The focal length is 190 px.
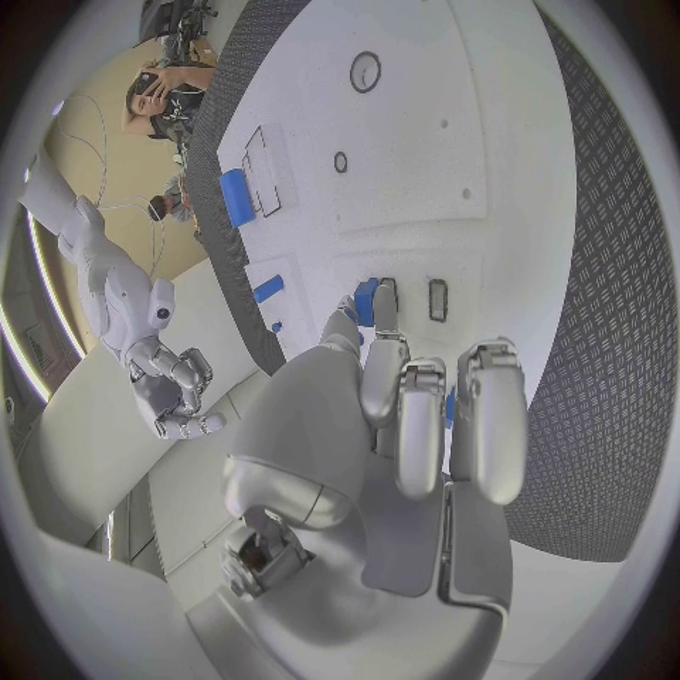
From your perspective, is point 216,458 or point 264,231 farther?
point 216,458

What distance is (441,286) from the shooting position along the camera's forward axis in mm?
105

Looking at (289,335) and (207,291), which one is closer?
(289,335)

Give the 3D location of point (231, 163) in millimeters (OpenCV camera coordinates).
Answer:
(-156, -201, 197)

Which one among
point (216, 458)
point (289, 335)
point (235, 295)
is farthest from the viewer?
point (216, 458)

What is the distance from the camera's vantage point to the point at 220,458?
106.8cm

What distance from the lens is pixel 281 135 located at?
0.415ft

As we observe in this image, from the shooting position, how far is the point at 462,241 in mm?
88

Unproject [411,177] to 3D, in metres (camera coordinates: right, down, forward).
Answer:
(0.037, -0.072, 0.086)

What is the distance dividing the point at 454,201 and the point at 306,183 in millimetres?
116

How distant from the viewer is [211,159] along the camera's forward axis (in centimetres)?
24.2

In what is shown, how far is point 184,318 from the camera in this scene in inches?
44.63

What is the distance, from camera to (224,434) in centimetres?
119.7

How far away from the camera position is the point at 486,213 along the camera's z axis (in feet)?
0.237

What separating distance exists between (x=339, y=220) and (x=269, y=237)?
0.120 meters

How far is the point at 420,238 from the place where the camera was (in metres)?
0.103

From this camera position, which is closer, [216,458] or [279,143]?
[279,143]

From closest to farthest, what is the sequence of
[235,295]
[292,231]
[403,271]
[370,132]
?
1. [370,132]
2. [403,271]
3. [292,231]
4. [235,295]

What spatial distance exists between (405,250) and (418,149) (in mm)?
49

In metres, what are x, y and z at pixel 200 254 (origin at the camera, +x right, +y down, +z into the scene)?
(-1.805, -0.899, 1.937)

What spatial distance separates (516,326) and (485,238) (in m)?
0.046

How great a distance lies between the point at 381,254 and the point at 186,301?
1.552 metres

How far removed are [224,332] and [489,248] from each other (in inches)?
67.75
